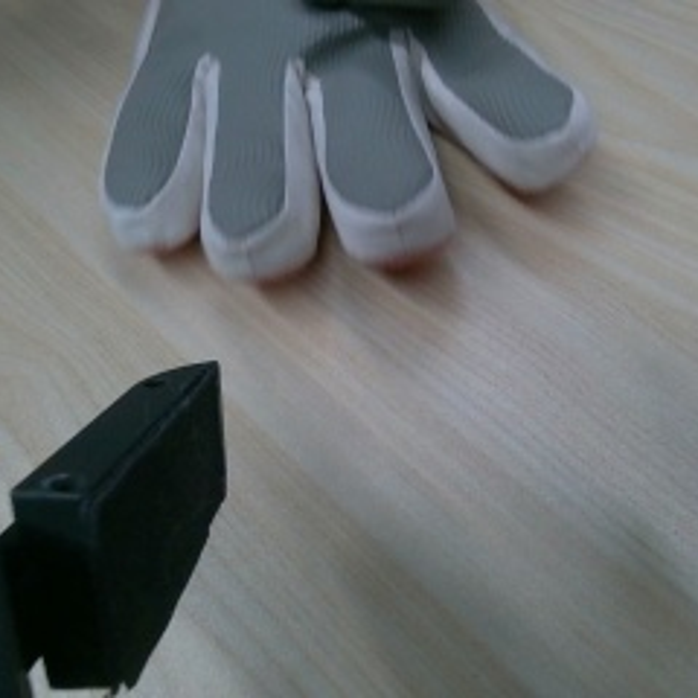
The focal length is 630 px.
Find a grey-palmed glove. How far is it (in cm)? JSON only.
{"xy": [286, 91], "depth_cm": 15.8}
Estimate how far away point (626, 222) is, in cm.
15.7
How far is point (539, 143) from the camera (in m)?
0.142
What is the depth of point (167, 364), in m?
0.150
